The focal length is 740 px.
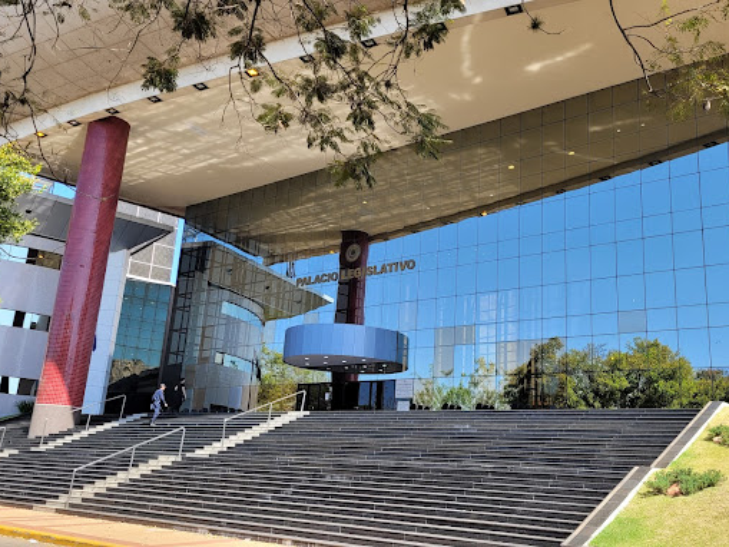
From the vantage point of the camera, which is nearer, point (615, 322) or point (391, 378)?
point (615, 322)

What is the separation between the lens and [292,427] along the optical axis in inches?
879

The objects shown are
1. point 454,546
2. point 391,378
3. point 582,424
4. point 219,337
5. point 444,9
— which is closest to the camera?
point 444,9

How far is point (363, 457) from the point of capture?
55.9 ft

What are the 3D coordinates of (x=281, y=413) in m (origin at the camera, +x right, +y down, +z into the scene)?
(-2.78, 4.67, 24.65)

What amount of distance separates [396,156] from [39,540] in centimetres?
2187

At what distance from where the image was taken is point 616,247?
25.1m

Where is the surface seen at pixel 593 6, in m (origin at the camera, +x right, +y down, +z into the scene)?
(6.73, -7.84, 21.51)

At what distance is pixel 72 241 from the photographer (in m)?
29.3

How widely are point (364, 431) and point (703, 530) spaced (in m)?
11.3

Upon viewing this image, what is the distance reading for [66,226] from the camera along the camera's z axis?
37697mm

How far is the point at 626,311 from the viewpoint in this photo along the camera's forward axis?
79.2 feet

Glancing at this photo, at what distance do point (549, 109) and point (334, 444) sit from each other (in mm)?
15912

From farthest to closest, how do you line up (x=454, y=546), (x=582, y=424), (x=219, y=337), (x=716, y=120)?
(x=219, y=337), (x=716, y=120), (x=582, y=424), (x=454, y=546)

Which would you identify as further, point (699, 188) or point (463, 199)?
point (463, 199)

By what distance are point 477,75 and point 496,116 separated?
354 centimetres

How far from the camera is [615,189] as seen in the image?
25.6m

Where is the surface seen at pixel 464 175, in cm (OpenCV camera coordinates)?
(402, -393, 2940)

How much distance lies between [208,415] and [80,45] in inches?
546

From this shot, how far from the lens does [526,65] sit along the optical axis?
2495 cm

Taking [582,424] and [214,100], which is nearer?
[582,424]

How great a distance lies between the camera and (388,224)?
102 ft

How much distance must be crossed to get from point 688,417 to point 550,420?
333cm
